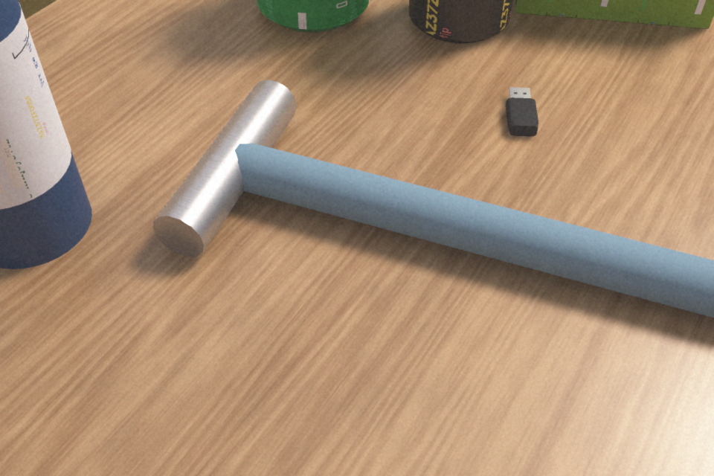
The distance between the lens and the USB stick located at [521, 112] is 44.3cm.
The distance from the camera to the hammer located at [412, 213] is 37.3cm.
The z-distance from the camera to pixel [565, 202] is 40.8cm.
